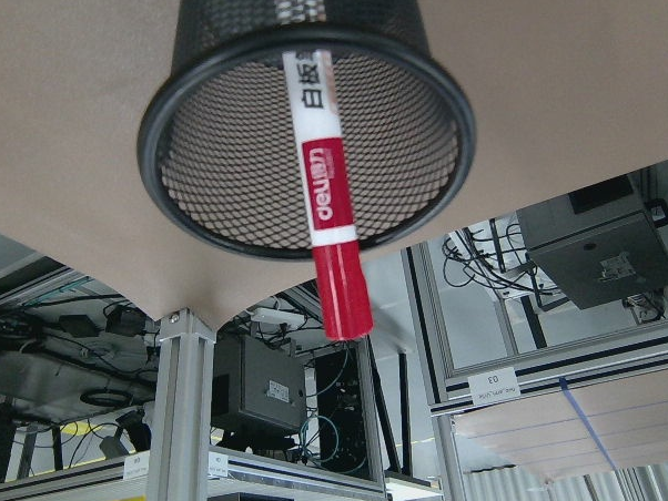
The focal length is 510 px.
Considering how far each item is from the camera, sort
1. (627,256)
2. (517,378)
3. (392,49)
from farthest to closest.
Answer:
(627,256), (517,378), (392,49)

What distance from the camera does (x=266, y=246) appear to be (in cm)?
18.2

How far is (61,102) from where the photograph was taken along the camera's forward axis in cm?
23.8

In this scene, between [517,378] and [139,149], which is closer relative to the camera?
[139,149]

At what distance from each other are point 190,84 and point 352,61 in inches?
3.61

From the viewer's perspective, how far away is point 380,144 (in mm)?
181

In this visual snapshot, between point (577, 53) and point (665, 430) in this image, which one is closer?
point (577, 53)

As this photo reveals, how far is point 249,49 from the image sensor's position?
4.18 inches

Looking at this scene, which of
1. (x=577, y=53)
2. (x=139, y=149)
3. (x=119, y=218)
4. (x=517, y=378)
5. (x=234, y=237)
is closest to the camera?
(x=139, y=149)

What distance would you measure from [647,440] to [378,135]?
58.91 inches

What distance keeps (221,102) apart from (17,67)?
0.364ft

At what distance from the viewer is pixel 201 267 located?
1.209 ft

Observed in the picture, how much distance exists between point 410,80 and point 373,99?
0.055 ft

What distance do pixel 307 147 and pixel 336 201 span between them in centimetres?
1.9

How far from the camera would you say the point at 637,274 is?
1513mm

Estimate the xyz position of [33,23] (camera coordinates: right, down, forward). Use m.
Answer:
(-0.121, -0.092, 0.204)

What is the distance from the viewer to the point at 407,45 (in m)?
0.111

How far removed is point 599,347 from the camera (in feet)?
2.711

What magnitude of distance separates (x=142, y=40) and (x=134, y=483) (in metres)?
1.240

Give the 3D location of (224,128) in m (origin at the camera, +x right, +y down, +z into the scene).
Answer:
(-0.038, -0.043, 0.178)

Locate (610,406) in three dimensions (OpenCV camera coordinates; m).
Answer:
(0.516, 0.291, 0.968)

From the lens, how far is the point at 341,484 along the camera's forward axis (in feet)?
5.891

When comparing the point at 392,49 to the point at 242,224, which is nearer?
the point at 392,49
